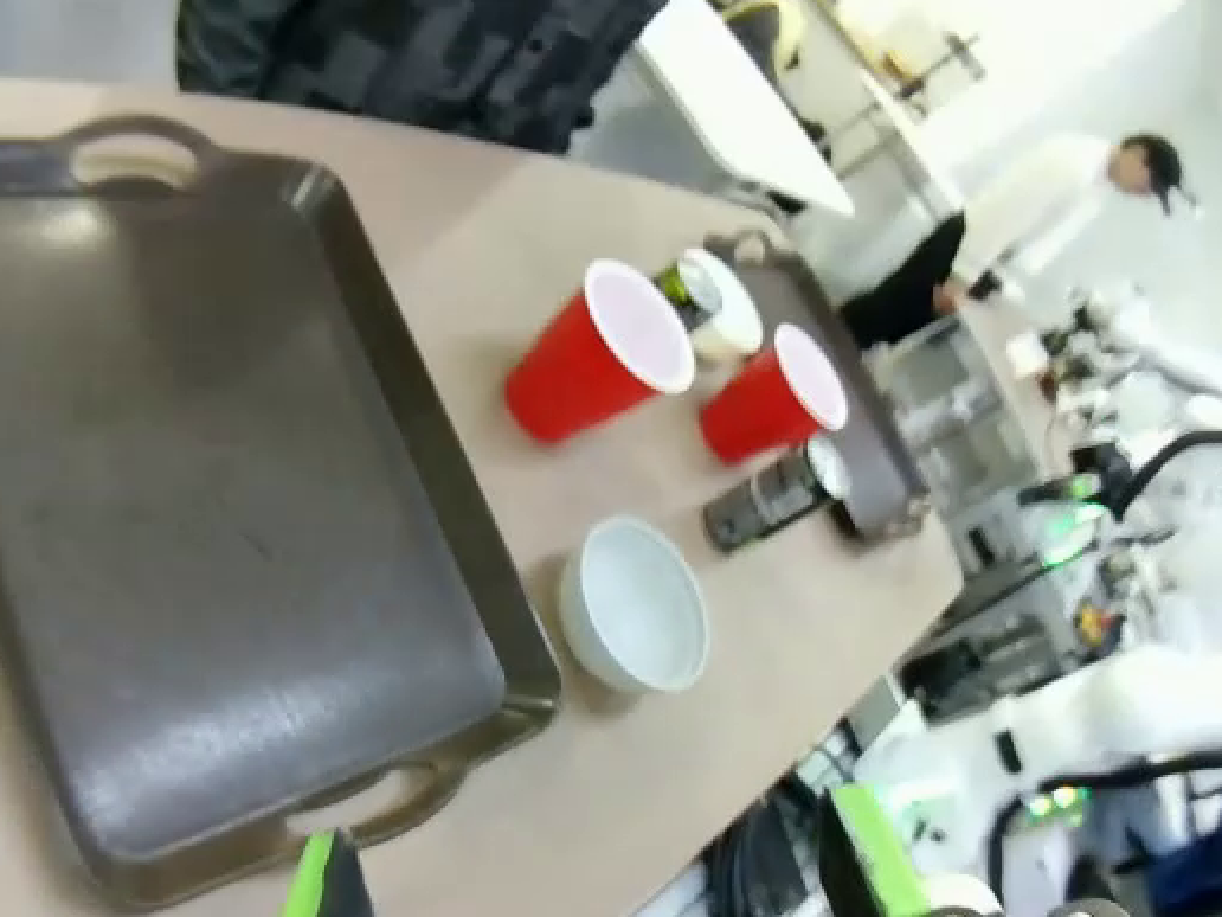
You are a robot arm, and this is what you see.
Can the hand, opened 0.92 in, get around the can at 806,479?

no

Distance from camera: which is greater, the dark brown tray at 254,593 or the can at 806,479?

The can.

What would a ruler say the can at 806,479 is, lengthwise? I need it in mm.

It's about 130 mm long.

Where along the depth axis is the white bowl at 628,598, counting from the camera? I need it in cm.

It's roughly 58.3 cm from the lens.

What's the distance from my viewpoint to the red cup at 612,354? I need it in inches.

I'd estimate 20.6 in.

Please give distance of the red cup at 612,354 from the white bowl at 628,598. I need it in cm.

I get 16.9 cm.

